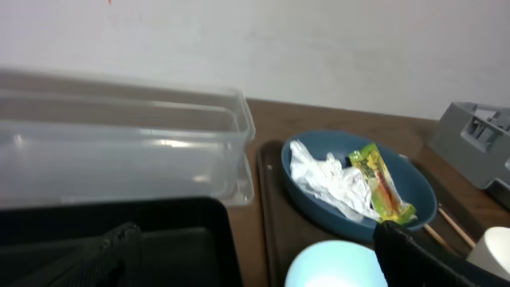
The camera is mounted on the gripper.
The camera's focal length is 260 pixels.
Should someone who says the snack wrapper at 395,210 appears left of the gripper in the wrist camera view be corrected?
1. no 2. yes
2.

In a horizontally flipped, selfie-style version of this photo, is the light blue bowl at 335,263 on the left or right?
1. right 2. left
2.

